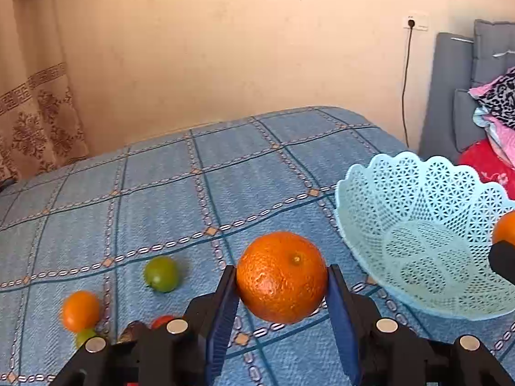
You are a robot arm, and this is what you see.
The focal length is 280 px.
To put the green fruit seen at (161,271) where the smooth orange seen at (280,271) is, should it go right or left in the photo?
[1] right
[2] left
1
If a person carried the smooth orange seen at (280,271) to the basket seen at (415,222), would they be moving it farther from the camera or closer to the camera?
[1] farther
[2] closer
1
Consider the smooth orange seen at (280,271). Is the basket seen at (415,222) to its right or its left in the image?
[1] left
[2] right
2
